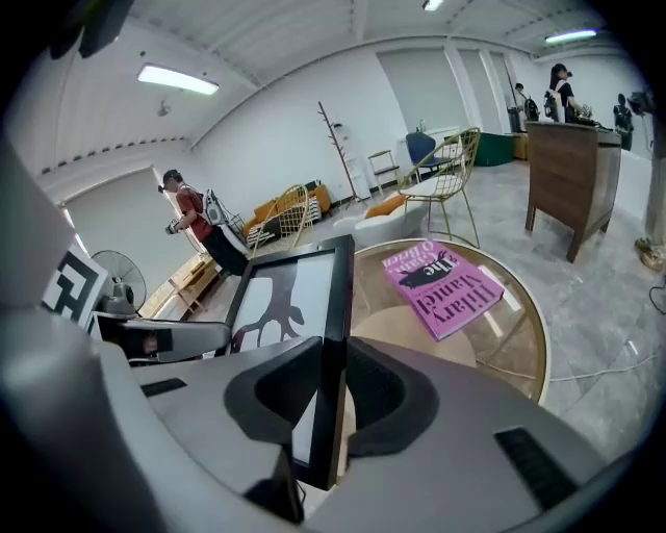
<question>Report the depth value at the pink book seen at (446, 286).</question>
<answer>about 0.27 m</answer>
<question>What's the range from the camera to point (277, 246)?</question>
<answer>about 2.57 m</answer>
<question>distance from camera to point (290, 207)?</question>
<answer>about 2.62 m</answer>
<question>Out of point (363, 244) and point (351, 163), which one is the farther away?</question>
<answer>point (351, 163)</answer>
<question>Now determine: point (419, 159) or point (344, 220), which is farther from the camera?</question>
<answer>point (419, 159)</answer>
